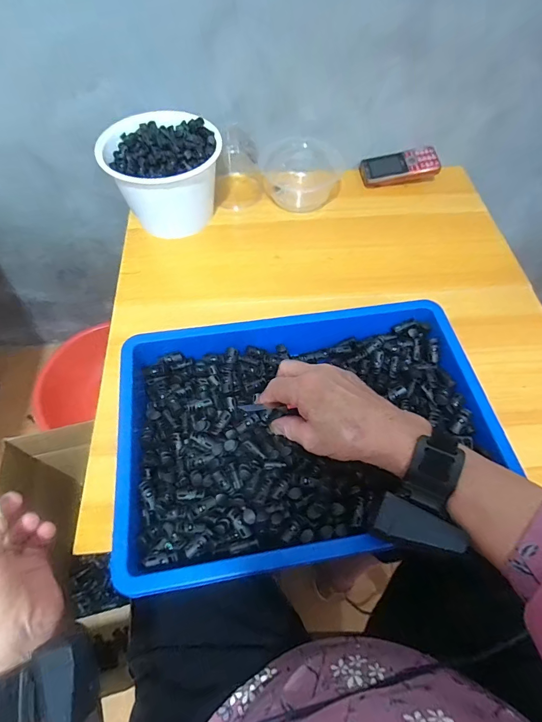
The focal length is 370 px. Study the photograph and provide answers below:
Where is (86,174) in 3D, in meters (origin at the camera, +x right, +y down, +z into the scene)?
(-0.314, -0.319, 0.630)

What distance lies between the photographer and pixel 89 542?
365 mm

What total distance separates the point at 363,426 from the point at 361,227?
1.371 feet

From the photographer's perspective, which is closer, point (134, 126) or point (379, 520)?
point (379, 520)

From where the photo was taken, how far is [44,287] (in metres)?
0.89

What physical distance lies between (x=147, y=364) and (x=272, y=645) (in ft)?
1.12

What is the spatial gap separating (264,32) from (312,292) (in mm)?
359

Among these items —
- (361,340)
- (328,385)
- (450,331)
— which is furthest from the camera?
(361,340)

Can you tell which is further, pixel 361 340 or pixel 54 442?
pixel 54 442

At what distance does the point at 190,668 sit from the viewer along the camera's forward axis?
361 mm

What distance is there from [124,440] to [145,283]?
0.877 feet

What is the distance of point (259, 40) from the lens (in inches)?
20.20

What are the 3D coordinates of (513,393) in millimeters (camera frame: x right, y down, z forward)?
(302, 40, 460)

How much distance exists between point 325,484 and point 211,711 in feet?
0.79

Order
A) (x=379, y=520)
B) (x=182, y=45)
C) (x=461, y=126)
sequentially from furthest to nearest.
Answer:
(x=461, y=126) > (x=182, y=45) > (x=379, y=520)

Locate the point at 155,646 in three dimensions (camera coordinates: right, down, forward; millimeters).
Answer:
(-118, 292, 378)

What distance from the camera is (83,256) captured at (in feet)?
2.72

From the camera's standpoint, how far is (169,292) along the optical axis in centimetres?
53.6

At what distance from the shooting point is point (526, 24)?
525 mm

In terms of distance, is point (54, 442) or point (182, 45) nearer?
point (182, 45)

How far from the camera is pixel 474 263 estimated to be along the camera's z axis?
0.56m

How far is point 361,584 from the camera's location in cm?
78.3

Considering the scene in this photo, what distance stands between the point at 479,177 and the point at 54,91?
29.67 inches
